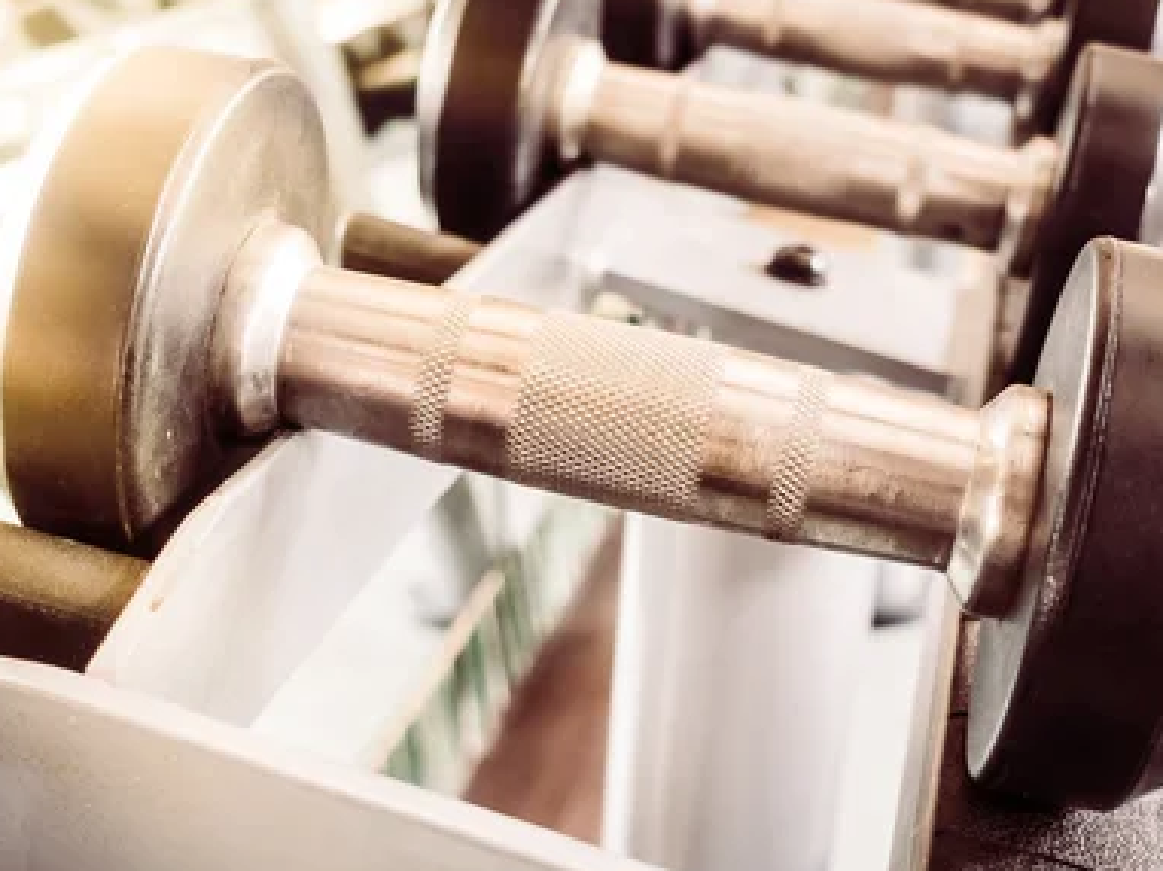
What distance is the chrome dumbbell at (637, 415) from the camera at?
Somewhere near 32.7 cm.

how far past the dumbbell weight plate at (1127, 531) is point (284, 266), depth-wise
The gap is 5.7 cm.

Which is nearest the camera out of the knurled grip at (613, 415) and point (695, 552)?
The knurled grip at (613, 415) is in front.

Which is closer to where the photo was taken from, point (954, 379) or the dumbbell handle at (631, 415)?
The dumbbell handle at (631, 415) is in front.

Would you say point (875, 178) sits under 70 cm away from the camera?
yes

I'd like to know the distance between the dumbbell weight plate at (1127, 531) and the chrome dumbbell at (637, 415).
Estimated: 9.1 cm.

